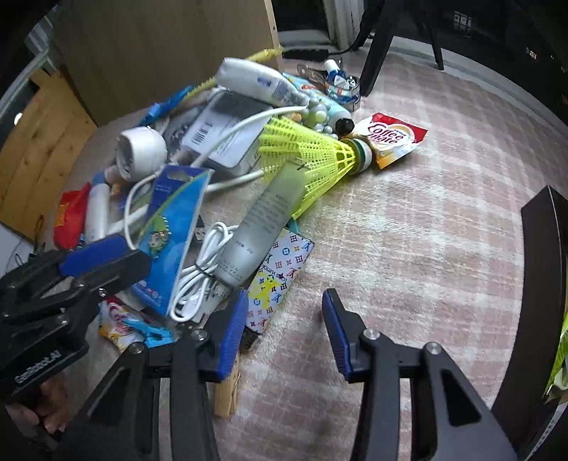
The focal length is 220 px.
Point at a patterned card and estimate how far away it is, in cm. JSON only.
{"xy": [280, 270], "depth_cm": 12.7}
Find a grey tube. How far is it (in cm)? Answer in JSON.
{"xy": [263, 227], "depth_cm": 13.5}
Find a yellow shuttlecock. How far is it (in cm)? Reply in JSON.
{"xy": [309, 156], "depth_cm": 12.5}
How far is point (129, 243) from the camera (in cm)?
15.4
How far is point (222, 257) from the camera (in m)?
0.138
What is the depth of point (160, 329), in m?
0.139
